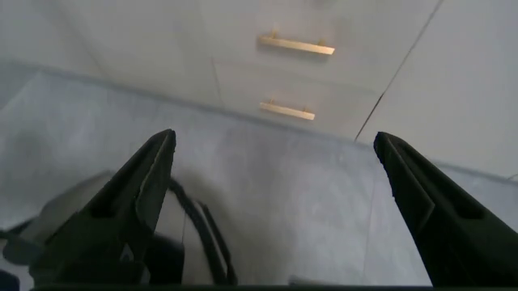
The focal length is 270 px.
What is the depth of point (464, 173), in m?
0.812
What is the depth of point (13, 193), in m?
0.838
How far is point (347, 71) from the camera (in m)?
0.529
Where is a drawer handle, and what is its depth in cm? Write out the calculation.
Location: (267, 40)
Opposite edges: (260, 36), (334, 48)
Span in the image = √((334 - 260)² + (48 - 36)²) = 75 px
Actual span ≈ 14.2 cm
Distance from the camera = focal length × actual span / span in the image = 270 × 14.2 / 75 = 51.1 cm
